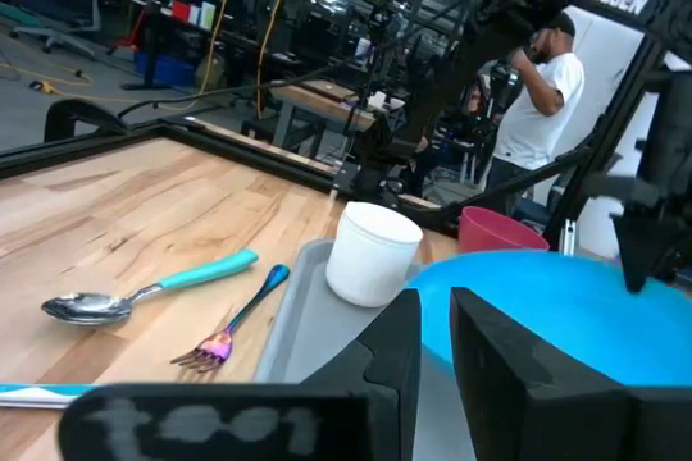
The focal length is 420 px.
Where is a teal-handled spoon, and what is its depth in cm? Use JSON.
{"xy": [78, 307], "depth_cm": 28.4}
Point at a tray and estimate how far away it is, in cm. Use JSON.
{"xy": [319, 322], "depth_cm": 39.7}
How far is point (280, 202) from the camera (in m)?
0.633
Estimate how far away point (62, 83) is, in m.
3.153
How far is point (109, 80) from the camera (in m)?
3.592
